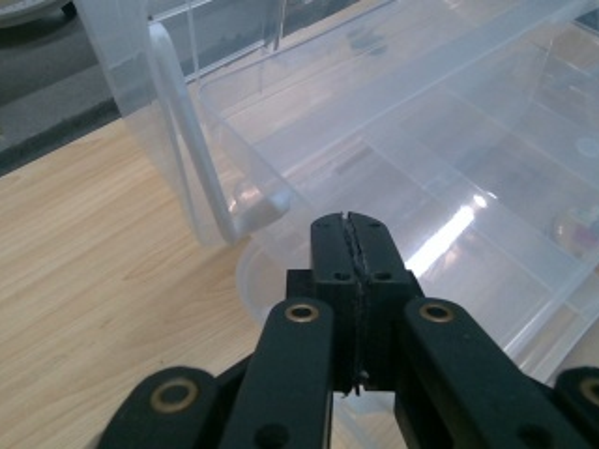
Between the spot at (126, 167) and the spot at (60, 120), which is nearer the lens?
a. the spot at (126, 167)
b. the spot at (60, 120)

a

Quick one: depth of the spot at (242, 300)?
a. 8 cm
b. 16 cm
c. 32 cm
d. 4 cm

c

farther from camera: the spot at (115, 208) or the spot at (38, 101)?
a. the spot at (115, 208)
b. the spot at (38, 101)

b

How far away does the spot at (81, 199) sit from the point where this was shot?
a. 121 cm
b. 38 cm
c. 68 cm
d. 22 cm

b

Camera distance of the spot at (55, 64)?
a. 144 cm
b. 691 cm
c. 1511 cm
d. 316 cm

a

